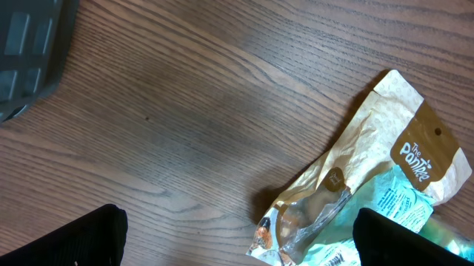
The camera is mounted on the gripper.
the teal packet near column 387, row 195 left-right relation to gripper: right
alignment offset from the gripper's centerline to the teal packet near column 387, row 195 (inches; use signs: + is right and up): [4.9, -2.4]
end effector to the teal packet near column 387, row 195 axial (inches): 3.4
